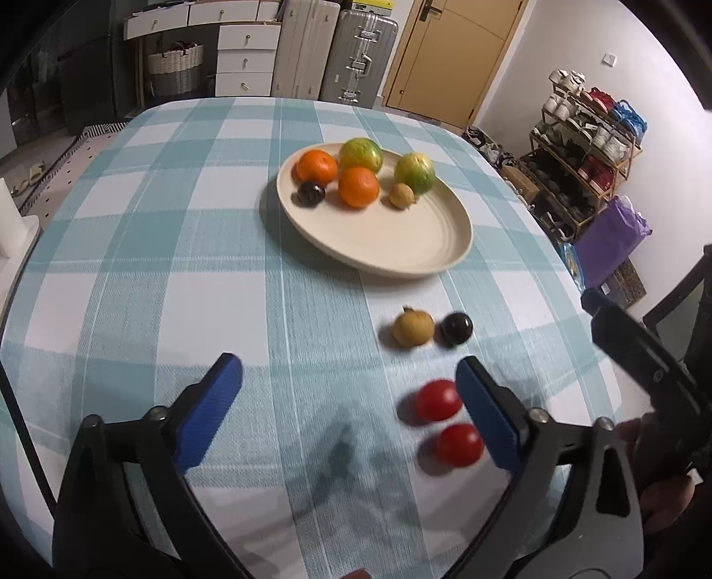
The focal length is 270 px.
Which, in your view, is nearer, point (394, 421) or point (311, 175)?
point (394, 421)

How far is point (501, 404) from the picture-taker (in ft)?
0.24

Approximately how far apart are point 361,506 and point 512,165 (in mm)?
2323

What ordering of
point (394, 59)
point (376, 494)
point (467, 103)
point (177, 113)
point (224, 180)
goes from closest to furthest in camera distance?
point (376, 494) → point (224, 180) → point (177, 113) → point (394, 59) → point (467, 103)

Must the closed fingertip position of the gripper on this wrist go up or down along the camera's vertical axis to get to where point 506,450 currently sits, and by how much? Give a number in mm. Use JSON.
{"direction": "down", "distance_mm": 18}

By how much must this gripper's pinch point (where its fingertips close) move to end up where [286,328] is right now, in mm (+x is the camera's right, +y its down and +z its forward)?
(-46, 1, 66)

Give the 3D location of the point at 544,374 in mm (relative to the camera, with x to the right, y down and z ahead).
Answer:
(209, 101, 225)

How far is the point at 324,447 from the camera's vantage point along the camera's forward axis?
0.499ft

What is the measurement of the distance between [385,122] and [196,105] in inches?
15.46

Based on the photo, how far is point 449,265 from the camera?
0.768 feet

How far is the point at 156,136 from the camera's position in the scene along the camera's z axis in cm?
31.2

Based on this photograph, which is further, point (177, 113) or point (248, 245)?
point (177, 113)

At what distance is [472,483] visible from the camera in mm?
150

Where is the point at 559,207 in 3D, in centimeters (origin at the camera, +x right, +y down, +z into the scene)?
(138.8, -47.9, 136.7)

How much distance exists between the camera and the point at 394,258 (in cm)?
26.2

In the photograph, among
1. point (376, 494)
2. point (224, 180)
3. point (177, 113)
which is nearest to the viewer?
point (376, 494)

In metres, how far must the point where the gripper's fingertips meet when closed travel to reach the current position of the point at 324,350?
0.07

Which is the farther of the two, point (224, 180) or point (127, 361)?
point (224, 180)

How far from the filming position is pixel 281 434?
0.15 metres

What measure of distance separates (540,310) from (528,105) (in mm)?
2478

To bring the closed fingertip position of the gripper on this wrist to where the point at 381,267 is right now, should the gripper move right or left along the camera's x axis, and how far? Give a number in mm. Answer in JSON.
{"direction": "right", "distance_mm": 25}

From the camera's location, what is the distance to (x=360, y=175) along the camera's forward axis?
270 millimetres

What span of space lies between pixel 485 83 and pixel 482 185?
2548mm

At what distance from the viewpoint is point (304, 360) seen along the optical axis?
7.30 inches

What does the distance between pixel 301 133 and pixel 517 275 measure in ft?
1.24

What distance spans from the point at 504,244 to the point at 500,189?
0.19 m

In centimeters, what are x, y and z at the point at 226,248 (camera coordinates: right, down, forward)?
(-10.8, -2.8, 22.4)
